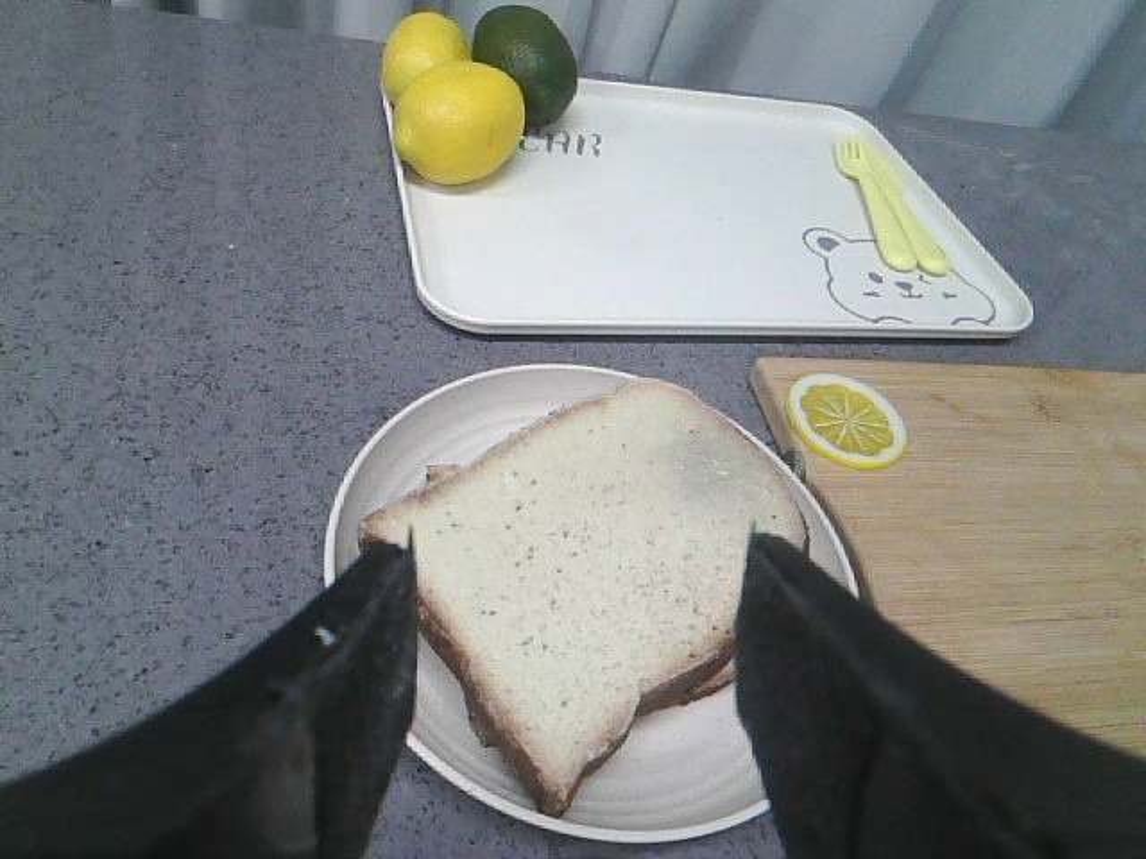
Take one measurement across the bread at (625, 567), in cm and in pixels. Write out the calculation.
Physical size ≈ 13.8 cm
Opposite edges: (453, 672), (779, 474)
Size in the image = √((779 - 453)² + (672 - 474)²) = 381 px
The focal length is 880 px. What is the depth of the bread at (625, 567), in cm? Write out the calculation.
Depth = focal length · physical size / size in the image = 880 · 13.8 / 381 = 31.9 cm
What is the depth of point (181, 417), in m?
0.359
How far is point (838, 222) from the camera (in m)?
0.594
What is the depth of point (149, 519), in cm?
32.3
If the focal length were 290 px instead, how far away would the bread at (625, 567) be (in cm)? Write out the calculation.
Depth = focal length · physical size / size in the image = 290 · 13.8 / 381 = 10.5 cm
